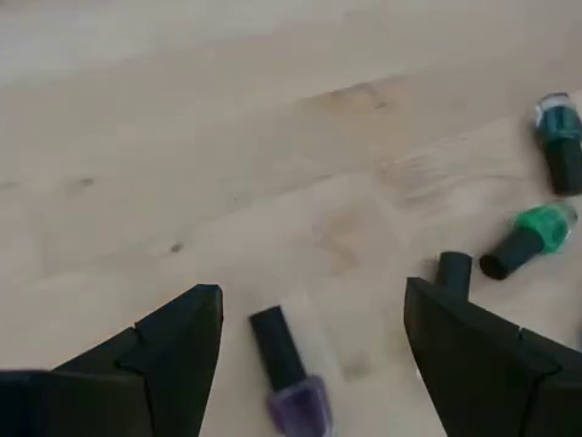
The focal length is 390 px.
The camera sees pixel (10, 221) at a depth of 0.159 m.
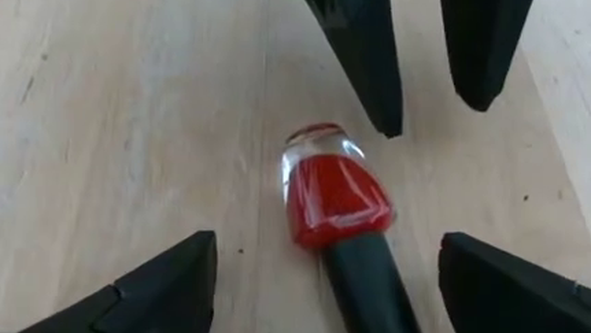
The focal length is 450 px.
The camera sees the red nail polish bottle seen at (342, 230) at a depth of 0.104 m.
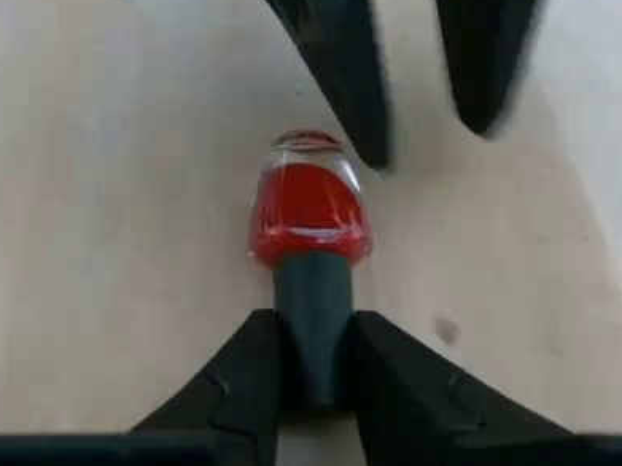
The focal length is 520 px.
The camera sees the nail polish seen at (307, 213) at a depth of 0.098 m.
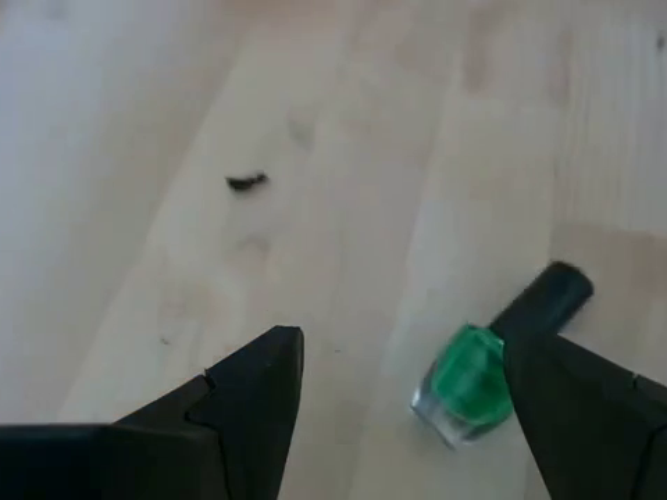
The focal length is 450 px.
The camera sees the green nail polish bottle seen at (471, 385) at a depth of 0.121 m.
